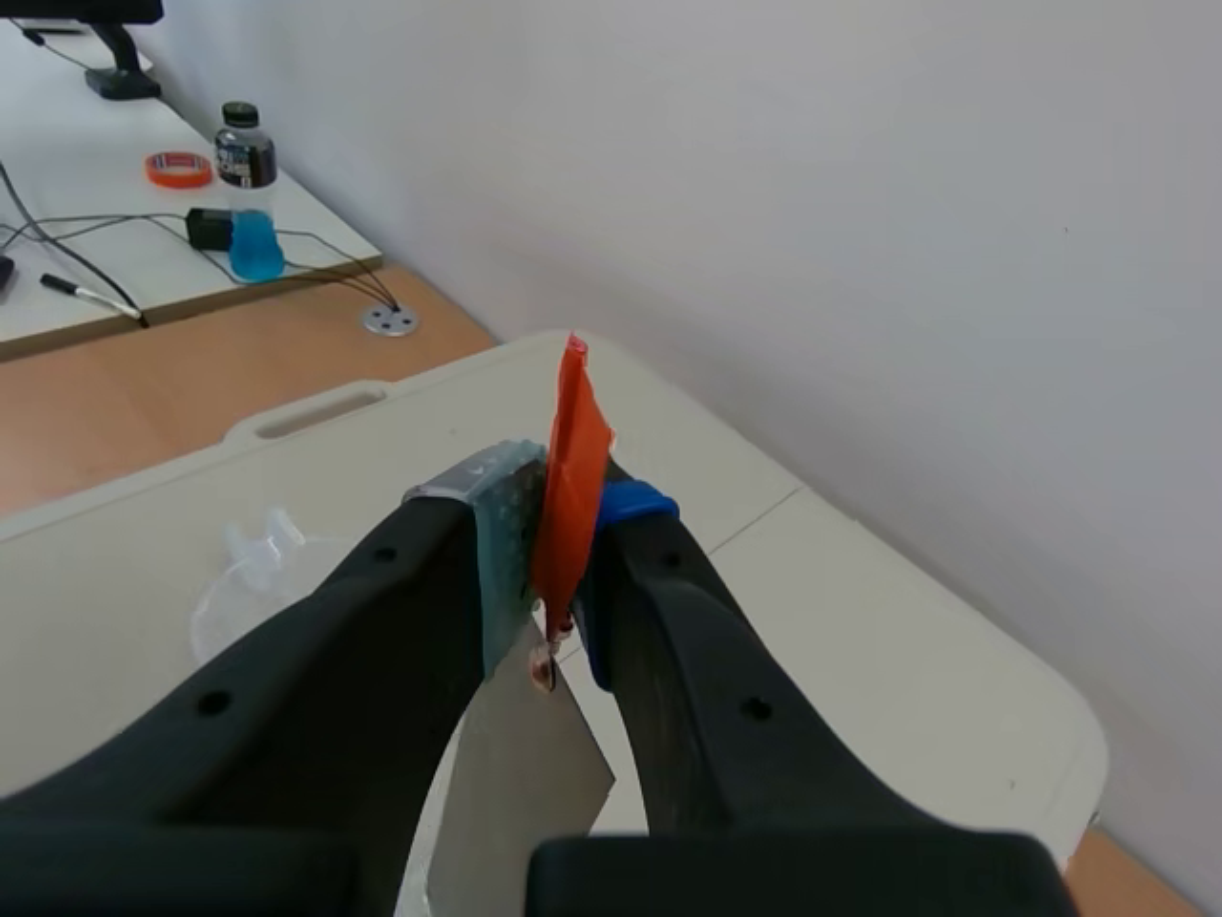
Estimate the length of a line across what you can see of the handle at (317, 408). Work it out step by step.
Actual size ~ 12.7 cm
Opposite edges: (226, 441), (387, 384)
Apparent size = sqrt((387 - 226)**2 + (441 - 384)**2) = 171 px
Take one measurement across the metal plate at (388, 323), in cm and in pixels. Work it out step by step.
Actual size ~ 7.2 cm
Opposite edges: (363, 320), (417, 320)
Apparent size = 417 - 363 = 54 px
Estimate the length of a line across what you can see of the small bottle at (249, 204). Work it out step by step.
Actual size ~ 23.0 cm
Opposite edges: (241, 101), (255, 280)
Apparent size = sqrt((255 - 241)**2 + (280 - 101)**2) = 180 px
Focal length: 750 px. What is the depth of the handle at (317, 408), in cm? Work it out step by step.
Depth = focal length * actual size / apparent size = 750 * 12.7 / 171 = 55.7 cm
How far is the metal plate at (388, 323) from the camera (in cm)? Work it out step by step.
Depth = focal length * actual size / apparent size = 750 * 7.2 / 54 = 100.0 cm
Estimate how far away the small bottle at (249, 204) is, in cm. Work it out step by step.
Depth = focal length * actual size / apparent size = 750 * 23.0 / 180 = 95.8 cm
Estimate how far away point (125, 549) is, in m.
0.44
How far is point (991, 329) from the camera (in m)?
0.61
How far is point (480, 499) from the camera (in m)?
0.11
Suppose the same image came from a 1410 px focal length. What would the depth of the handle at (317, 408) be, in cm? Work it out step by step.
Depth = focal length * actual size / apparent size = 1410 * 12.7 / 171 = 104.7 cm
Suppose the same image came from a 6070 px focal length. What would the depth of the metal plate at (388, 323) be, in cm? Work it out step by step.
Depth = focal length * actual size / apparent size = 6070 * 7.2 / 54 = 809.3 cm
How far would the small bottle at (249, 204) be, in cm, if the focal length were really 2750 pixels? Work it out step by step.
Depth = focal length * actual size / apparent size = 2750 * 23.0 / 180 = 351.4 cm
